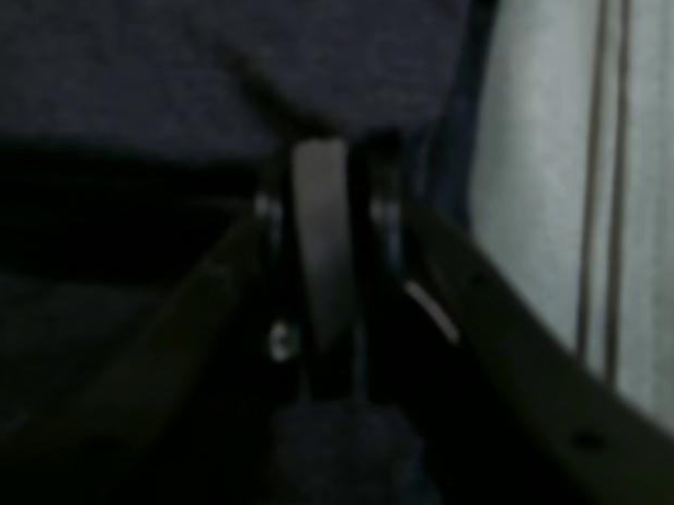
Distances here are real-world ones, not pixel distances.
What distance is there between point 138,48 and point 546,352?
134 millimetres

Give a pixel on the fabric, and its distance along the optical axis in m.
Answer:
(86, 6), 0.163 m

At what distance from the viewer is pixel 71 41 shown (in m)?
0.16

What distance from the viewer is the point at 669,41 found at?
157 millimetres

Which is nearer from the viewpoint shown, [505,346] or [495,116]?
[505,346]

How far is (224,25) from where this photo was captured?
0.518 feet

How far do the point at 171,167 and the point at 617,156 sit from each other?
11.1 cm

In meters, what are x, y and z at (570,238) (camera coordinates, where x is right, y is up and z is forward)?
(0.057, 0.004, 0.146)

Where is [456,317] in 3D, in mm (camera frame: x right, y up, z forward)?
(15, -8, 77)

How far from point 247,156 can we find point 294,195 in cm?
4.6

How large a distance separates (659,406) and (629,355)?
0.01 m

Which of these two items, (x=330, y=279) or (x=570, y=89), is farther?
(x=570, y=89)

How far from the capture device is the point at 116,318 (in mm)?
141

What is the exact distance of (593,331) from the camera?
0.14 metres

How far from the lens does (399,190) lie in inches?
3.93

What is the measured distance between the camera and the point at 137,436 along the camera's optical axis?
2.36 inches

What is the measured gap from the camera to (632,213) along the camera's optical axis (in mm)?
146

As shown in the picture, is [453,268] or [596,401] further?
[453,268]
